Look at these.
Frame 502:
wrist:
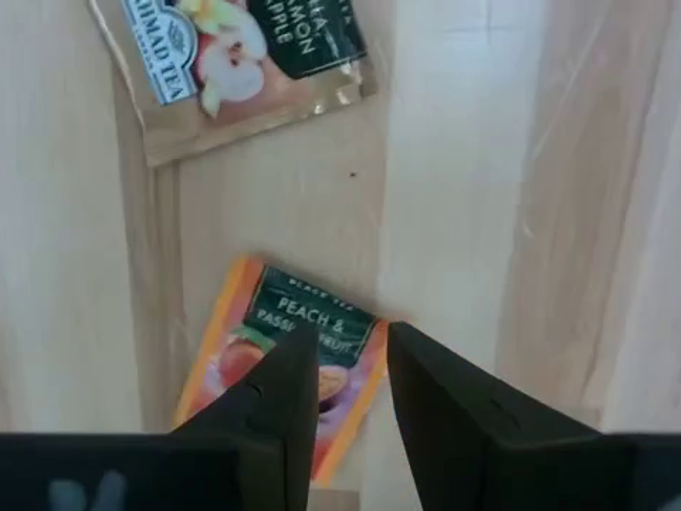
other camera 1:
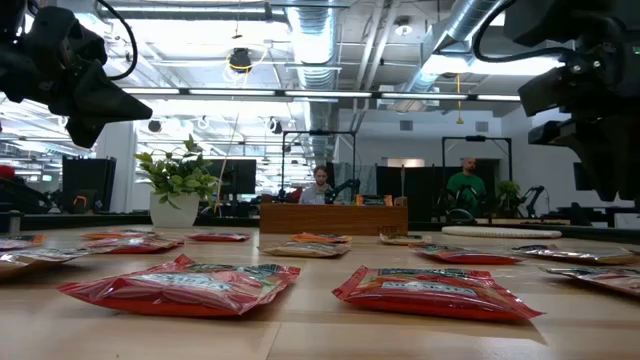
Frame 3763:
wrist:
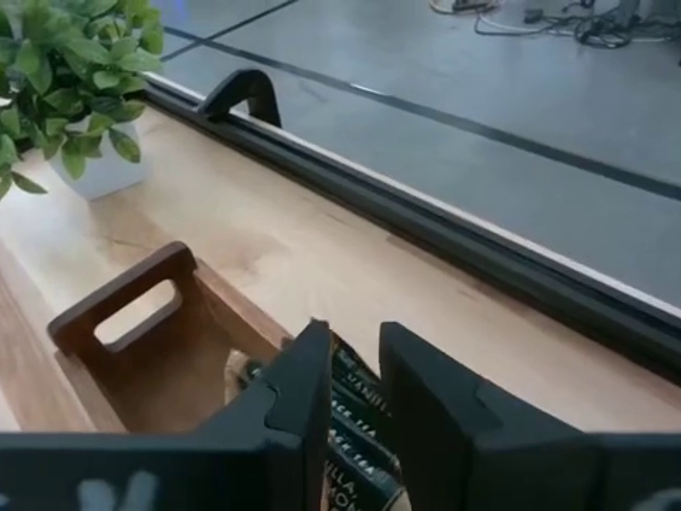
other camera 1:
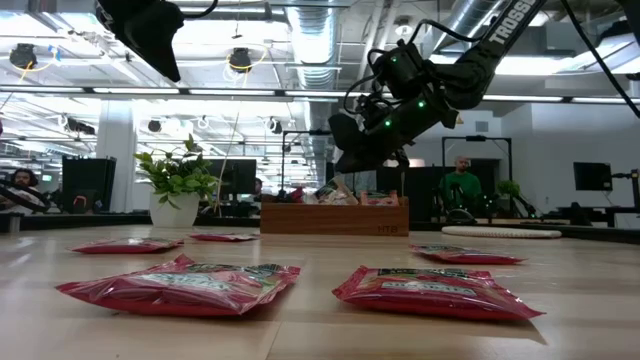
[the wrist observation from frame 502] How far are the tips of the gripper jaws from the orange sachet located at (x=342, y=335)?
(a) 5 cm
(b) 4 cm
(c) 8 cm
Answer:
a
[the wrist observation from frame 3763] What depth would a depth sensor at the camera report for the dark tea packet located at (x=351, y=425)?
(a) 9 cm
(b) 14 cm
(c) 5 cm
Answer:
b
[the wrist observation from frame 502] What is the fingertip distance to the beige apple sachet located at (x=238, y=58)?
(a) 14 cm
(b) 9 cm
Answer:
b
